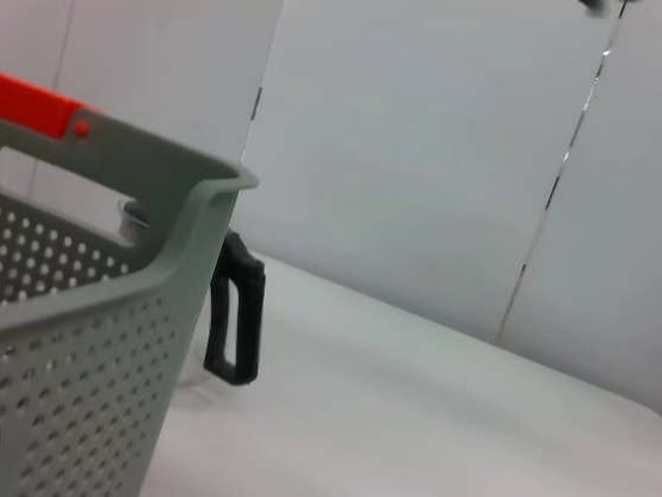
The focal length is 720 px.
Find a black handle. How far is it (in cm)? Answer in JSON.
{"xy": [237, 268], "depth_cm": 51.0}
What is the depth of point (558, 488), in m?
0.58
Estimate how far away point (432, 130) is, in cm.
89.7
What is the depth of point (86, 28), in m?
0.59
